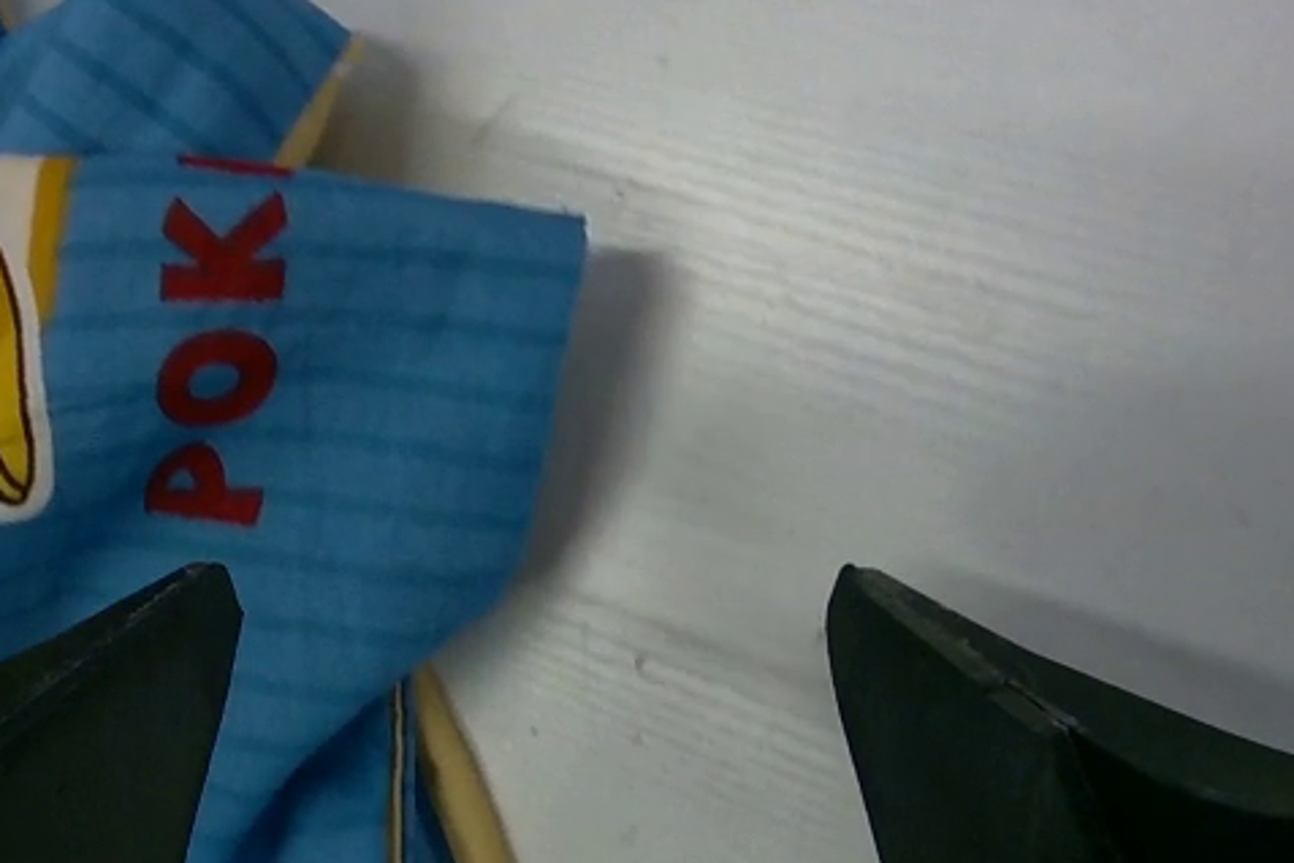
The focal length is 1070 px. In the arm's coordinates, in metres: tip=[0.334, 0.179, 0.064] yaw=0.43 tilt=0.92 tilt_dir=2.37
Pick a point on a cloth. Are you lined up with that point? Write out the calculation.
Cloth: at (31, 373)
Where the gripper would land, going straight down: (666, 541)
Gap right in the picture ≈ -0.091 m
Gap up in the picture ≈ 0.033 m
Picture right, in the arm's axes = (cos(yaw), sin(yaw)) = (cos(0.43), sin(0.43)) = (0.909, 0.417)
Picture up, in the arm's axes = (-sin(yaw), cos(yaw)) = (-0.417, 0.909)
Move = gap right × picture right + gap up × picture up = -0.091 × (0.909, 0.417) + 0.033 × (-0.417, 0.909) = (-0.096, -0.008) m
Target = tip + move = (0.334, 0.179) + (-0.096, -0.008) = (0.238, 0.171) m
Length of the move = √((-0.096)² + (-0.008)²) = 0.096 m
Lined up (within 0.02 m)? 0.096 ≥ 0.02, so no
